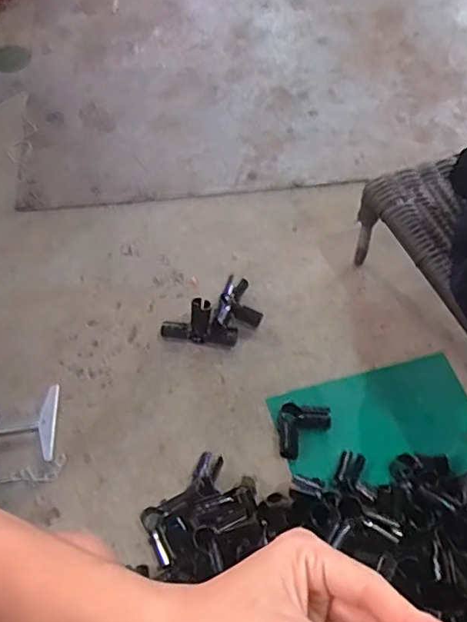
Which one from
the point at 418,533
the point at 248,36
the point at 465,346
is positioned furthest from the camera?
the point at 248,36

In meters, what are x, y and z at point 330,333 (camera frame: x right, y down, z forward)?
(0.167, 0.039, 0.990)

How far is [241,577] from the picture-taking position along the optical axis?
0.301 meters

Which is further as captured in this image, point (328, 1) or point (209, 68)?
point (328, 1)

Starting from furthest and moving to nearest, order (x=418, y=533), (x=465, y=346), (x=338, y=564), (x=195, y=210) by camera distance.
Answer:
(x=195, y=210) > (x=465, y=346) > (x=418, y=533) > (x=338, y=564)

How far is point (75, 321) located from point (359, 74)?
0.915m

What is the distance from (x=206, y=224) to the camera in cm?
112.6

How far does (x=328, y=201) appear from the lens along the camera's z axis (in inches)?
45.84

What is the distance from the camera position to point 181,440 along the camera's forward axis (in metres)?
0.875

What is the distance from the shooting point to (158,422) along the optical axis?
88.8 centimetres

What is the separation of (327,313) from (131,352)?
1.149ft

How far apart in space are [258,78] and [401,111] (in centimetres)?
34.0

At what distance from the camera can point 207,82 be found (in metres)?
1.324

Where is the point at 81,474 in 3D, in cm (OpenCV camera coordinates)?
(-22.6, 24.3, 83.6)

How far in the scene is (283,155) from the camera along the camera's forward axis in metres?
1.224

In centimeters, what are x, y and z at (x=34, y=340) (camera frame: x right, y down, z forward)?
(-34.0, 5.1, 96.1)

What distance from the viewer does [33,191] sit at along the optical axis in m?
1.136

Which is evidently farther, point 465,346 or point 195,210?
point 195,210

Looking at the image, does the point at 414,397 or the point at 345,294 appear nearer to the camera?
the point at 414,397

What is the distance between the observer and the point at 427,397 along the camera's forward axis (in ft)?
3.003

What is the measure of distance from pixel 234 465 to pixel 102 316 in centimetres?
34.8

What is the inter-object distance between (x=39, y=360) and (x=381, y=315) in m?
0.600

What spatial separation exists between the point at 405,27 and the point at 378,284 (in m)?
0.796
